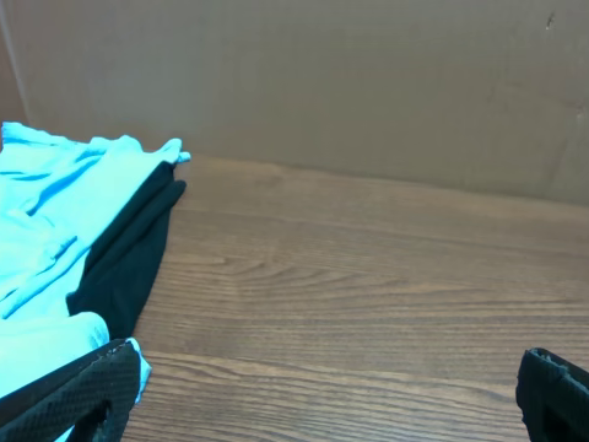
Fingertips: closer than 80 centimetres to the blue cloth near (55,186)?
Yes.
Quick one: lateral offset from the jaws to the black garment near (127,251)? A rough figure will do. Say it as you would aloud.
Left by nineteen centimetres.
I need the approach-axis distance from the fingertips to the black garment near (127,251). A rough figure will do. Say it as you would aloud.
Twenty-five centimetres.
